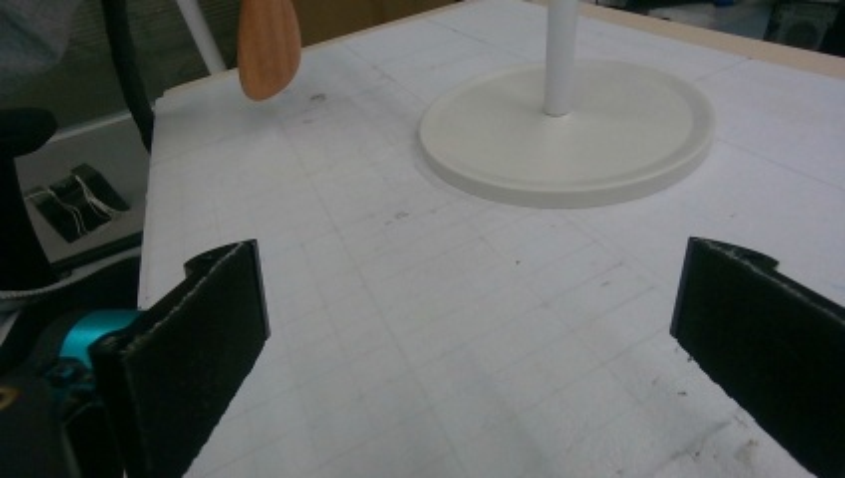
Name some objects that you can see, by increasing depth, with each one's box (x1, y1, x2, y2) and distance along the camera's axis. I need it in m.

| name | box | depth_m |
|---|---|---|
| white round stand | [421, 60, 713, 207] | 0.291 |
| wooden spatula | [237, 0, 301, 102] | 0.367 |

